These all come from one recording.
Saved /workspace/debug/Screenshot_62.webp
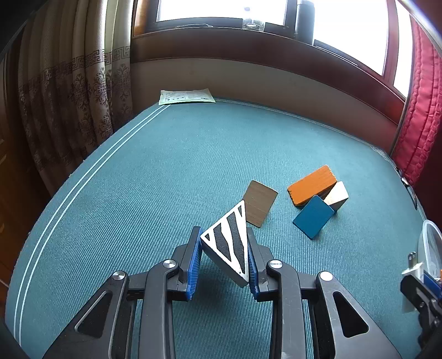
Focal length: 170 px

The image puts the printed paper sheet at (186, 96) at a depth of 40.9 cm.
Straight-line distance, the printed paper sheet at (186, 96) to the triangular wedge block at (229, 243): 43.1 cm.
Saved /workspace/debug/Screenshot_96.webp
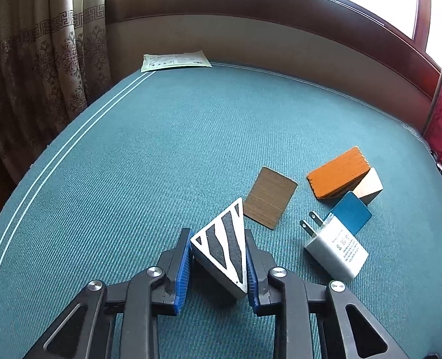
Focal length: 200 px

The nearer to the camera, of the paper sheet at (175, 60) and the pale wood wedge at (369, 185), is the pale wood wedge.
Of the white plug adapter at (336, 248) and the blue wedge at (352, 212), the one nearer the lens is the white plug adapter.
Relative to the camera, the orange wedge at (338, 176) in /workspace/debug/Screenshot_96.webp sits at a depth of 15.7 cm.
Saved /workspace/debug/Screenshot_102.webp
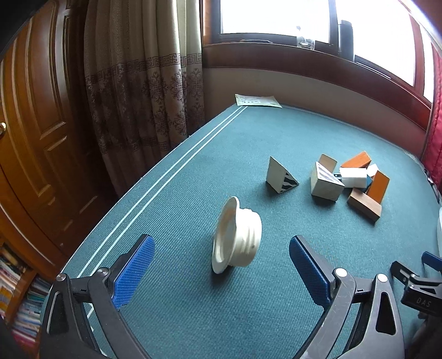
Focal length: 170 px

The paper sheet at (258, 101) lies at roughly 50.9 cm from the camera.
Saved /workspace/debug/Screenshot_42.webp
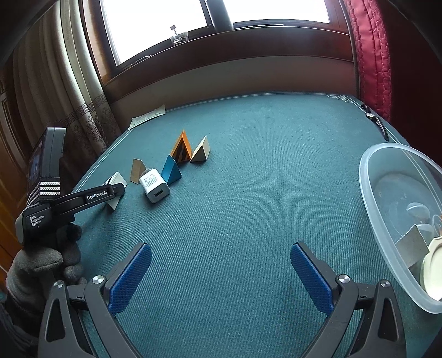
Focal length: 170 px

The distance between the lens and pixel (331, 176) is 17.5 cm.
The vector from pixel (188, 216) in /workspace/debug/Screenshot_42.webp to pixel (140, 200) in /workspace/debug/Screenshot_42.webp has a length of 9.0 cm.
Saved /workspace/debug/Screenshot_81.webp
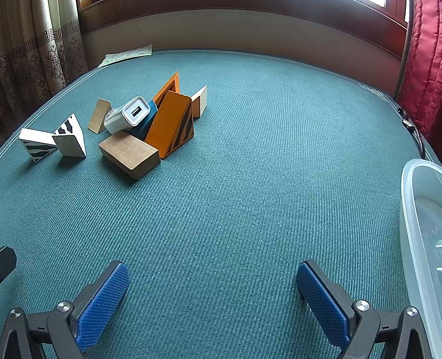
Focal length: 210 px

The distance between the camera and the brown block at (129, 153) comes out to 15.5 cm.
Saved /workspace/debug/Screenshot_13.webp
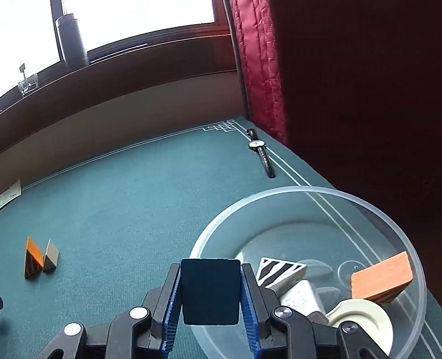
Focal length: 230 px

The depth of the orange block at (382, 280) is 13.8 cm.
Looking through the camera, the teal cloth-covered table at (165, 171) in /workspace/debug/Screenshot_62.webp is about 20.3 cm away.
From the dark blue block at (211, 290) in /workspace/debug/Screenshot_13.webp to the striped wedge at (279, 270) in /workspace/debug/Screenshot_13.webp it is 8.9 cm.
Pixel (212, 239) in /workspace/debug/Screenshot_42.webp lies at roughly 15.8 cm from the camera.
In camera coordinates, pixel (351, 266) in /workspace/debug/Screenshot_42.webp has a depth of 10.3 cm.
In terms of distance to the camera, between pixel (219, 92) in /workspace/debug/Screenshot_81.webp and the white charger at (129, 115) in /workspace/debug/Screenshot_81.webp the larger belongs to pixel (219, 92) in /workspace/debug/Screenshot_81.webp.
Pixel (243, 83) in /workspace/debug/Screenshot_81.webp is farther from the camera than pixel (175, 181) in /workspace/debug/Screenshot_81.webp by 13.5 cm.
